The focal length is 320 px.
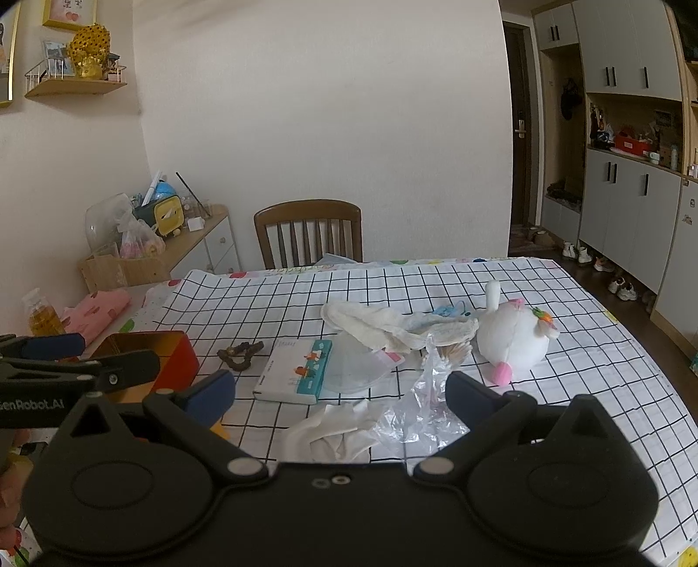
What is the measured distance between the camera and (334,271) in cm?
73.7

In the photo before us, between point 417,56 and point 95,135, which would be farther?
point 417,56

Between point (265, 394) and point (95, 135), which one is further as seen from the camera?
point (95, 135)

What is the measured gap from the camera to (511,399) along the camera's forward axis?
0.274 ft

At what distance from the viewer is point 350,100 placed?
114.1cm

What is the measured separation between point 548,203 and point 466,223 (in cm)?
193.8

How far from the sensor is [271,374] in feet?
1.413

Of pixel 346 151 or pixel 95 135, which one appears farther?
pixel 346 151

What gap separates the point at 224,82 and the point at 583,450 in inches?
58.67

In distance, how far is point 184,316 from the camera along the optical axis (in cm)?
63.4

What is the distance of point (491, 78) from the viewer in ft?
3.481

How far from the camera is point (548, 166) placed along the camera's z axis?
2547 mm

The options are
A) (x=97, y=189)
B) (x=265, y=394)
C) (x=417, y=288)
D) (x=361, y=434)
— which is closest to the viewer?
(x=361, y=434)

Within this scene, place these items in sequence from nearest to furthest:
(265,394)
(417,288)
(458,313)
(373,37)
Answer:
(265,394), (458,313), (417,288), (373,37)

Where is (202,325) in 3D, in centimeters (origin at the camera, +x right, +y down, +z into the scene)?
(-27.6, 5.4, 59.8)

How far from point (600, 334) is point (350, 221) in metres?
0.968

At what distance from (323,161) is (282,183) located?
0.197 meters

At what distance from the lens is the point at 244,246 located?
4.741 ft

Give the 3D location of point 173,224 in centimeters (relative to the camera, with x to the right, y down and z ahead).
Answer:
(-64.9, -28.2, 111.3)

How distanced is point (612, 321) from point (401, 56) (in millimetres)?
1209

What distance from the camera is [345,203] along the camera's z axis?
1222mm

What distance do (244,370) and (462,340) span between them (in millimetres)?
325

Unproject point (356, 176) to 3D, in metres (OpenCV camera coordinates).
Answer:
(0.059, -0.507, 1.302)
